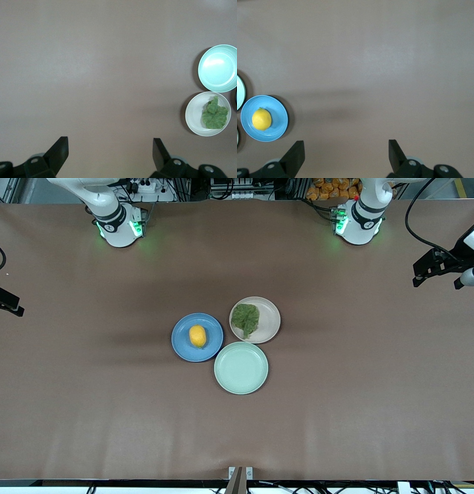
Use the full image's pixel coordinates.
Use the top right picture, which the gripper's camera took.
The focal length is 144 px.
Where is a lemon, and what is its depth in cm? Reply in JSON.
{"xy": [262, 120], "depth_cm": 55.8}
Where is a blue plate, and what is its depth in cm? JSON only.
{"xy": [278, 111], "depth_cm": 60.2}
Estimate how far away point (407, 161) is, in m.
0.11
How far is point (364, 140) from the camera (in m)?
0.61
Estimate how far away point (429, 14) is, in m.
0.55
